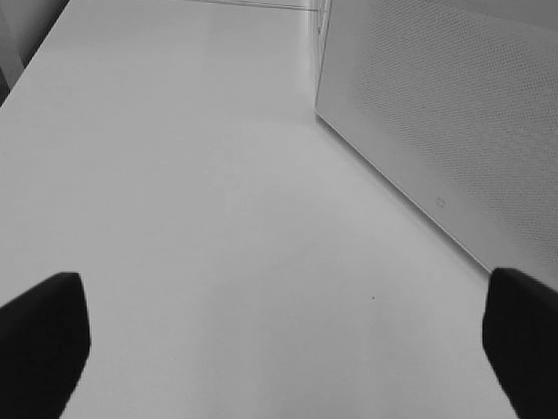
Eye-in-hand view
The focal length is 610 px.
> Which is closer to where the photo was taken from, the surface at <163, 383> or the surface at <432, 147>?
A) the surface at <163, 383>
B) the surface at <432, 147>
A
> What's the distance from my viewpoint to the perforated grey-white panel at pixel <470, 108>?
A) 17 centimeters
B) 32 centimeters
B
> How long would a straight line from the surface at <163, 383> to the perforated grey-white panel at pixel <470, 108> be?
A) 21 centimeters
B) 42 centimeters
A
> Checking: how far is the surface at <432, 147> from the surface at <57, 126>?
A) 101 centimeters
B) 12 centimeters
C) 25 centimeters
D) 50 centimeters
C
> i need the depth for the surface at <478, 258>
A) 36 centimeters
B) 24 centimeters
A
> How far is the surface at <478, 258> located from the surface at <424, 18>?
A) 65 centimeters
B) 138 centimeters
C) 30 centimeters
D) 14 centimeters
D
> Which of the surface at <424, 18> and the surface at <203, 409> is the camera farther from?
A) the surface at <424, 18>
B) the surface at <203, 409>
A
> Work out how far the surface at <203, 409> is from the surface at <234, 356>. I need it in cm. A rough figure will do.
3 centimeters
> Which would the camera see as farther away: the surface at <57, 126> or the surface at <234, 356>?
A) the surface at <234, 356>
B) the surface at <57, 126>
B
